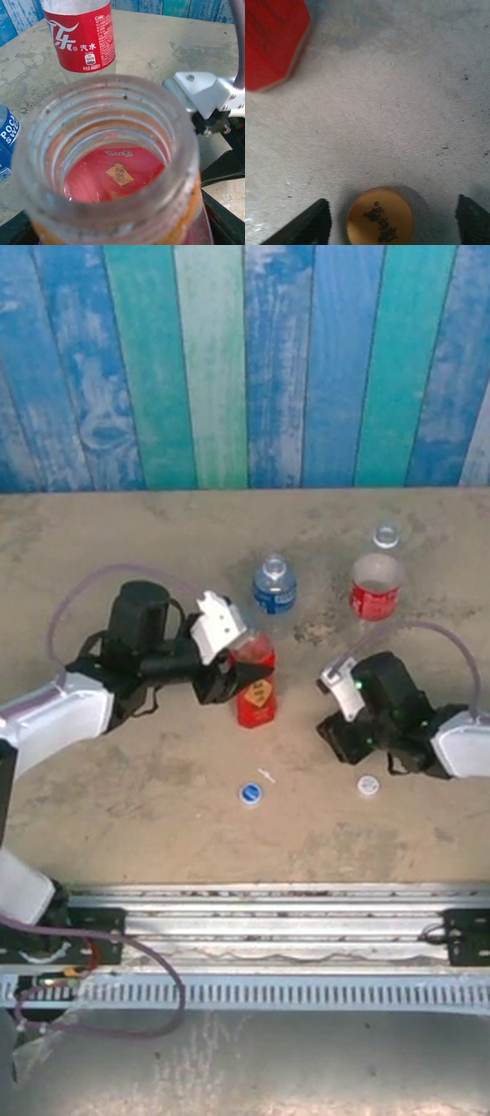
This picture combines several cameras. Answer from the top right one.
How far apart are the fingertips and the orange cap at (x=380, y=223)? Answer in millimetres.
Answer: 8mm
